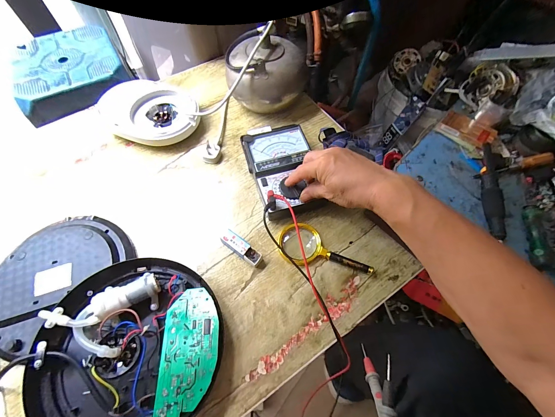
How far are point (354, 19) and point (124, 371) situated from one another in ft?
2.431

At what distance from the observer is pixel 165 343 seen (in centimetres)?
33.1

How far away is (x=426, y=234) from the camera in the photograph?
286mm

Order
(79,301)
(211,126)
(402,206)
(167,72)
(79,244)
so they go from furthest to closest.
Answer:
(167,72)
(211,126)
(79,244)
(79,301)
(402,206)

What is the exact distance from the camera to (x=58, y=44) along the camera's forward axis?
2.274 feet

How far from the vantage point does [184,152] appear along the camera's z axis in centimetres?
52.7

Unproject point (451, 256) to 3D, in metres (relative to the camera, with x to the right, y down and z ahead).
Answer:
(0.183, 0.050, 0.273)

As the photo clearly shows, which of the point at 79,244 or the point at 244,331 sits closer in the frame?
the point at 244,331

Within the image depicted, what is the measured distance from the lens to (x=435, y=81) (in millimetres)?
726

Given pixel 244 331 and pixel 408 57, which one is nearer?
pixel 244 331

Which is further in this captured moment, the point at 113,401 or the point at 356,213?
the point at 356,213

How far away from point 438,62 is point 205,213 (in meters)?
0.774

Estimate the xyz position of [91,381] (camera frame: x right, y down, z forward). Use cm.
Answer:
(-21.7, 20.1, 30.3)

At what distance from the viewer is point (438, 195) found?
1.613 ft

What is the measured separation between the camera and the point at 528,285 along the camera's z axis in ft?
0.780

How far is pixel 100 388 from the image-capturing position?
304 mm

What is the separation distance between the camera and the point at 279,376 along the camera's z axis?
34.6cm

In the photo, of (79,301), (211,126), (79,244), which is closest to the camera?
(79,301)

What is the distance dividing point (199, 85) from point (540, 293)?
67.6 cm

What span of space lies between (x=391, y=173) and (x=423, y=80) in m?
0.564

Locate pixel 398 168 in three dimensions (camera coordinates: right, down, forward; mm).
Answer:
(239, -78, 515)

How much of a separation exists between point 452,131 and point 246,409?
62.0 cm

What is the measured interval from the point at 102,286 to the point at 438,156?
0.630 metres
